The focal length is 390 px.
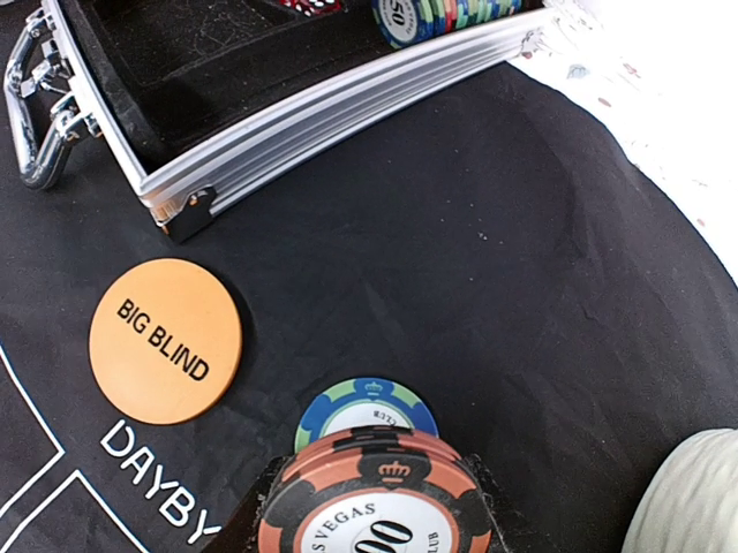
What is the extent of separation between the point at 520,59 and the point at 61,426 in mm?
254

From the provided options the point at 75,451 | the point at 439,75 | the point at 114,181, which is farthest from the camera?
the point at 439,75

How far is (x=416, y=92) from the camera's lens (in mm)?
141

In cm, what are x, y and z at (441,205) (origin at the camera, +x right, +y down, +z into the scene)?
(2.4, -2.3, 13.2)

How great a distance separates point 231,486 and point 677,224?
216 mm

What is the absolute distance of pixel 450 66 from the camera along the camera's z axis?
14.0 centimetres

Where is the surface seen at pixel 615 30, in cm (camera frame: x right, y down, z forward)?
(18.7, -18.7, 22.1)

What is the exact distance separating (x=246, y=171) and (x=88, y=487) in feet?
0.351

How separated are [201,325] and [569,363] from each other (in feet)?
0.380

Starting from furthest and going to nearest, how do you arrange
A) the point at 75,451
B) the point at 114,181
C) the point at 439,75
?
the point at 439,75, the point at 114,181, the point at 75,451

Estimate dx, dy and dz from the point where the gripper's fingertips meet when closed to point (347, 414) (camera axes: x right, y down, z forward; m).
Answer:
(-0.008, -0.015, 0.008)

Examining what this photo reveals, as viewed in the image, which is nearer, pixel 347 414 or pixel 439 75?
pixel 347 414

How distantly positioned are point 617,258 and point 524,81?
0.318 ft

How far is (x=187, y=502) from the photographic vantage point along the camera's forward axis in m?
0.087

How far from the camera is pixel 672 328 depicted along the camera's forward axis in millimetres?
130

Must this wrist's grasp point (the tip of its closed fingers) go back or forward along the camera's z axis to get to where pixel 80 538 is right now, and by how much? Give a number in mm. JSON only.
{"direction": "back", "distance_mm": 19}

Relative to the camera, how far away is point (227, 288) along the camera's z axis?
4.35 inches

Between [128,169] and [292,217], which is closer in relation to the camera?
[128,169]

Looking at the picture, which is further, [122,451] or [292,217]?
[292,217]

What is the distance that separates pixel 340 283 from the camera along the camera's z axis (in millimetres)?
116

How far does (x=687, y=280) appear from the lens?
14.1 cm

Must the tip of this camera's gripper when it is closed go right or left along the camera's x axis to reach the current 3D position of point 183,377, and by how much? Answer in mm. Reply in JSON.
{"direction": "left", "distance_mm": 53}

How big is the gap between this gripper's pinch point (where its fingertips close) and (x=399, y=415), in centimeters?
1.8

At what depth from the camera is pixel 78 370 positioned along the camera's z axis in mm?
93

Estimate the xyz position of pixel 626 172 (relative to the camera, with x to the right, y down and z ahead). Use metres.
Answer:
(0.123, -0.049, 0.158)

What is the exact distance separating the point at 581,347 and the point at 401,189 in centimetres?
8.3

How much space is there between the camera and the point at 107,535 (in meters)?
0.077
